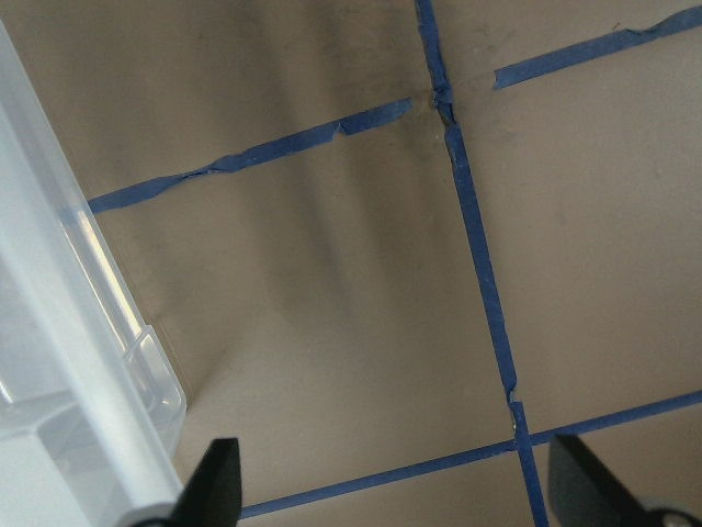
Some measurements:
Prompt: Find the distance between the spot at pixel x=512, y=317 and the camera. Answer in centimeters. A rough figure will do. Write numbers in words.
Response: Thirty-two centimetres.

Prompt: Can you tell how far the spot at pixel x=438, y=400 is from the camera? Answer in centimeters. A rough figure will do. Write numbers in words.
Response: Thirty-four centimetres.

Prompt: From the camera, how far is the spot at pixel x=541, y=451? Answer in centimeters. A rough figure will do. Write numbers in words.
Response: Thirty-six centimetres.

